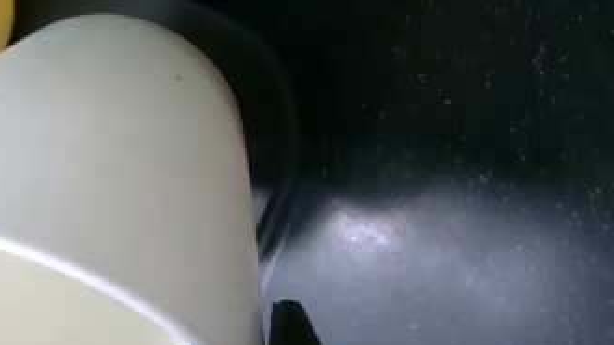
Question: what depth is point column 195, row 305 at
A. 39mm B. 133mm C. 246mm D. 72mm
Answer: D

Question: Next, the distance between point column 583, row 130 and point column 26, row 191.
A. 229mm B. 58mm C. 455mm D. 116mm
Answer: D

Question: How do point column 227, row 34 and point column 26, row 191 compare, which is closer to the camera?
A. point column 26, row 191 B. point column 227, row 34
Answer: A

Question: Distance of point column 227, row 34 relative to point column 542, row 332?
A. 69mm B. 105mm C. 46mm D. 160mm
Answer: B

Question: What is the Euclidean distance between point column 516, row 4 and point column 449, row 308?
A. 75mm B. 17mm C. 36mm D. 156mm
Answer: A

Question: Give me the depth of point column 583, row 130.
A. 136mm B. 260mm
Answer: A

